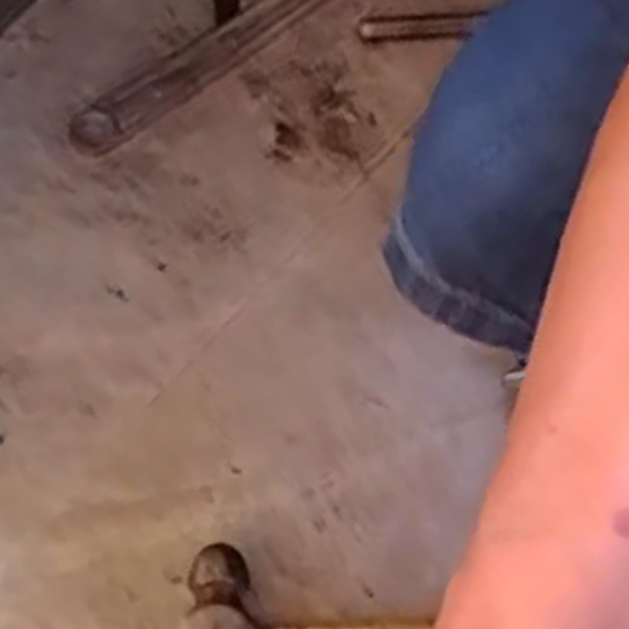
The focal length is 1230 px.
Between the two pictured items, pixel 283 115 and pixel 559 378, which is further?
pixel 283 115

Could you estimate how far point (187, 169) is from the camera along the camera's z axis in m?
0.743

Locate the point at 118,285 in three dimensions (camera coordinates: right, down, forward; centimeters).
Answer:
(-11.1, -1.6, 69.8)

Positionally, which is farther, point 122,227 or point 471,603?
point 122,227

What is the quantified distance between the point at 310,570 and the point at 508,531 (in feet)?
1.148

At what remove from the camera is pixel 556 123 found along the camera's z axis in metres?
0.392

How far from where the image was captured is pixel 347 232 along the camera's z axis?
727mm

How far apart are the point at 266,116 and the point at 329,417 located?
19.9cm

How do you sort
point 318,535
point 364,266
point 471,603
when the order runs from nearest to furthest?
1. point 471,603
2. point 318,535
3. point 364,266

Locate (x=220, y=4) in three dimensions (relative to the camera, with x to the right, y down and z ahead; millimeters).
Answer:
(-59, -196, 780)

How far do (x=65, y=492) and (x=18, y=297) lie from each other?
0.120m

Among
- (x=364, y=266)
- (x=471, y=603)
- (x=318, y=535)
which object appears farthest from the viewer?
(x=364, y=266)

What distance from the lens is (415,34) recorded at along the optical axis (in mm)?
773

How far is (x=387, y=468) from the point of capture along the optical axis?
26.02 inches

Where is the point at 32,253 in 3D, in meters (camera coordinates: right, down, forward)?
(-0.162, -0.035, 0.709)

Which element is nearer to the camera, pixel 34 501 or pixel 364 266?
pixel 34 501

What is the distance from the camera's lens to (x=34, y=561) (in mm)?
632

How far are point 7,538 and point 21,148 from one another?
23.8 cm

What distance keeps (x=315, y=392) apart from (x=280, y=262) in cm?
8.2

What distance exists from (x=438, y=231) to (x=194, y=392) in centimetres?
28.8

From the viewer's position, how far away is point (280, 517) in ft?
2.123

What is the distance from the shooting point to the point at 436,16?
0.770 metres

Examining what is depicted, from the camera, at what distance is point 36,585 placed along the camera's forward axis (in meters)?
0.628
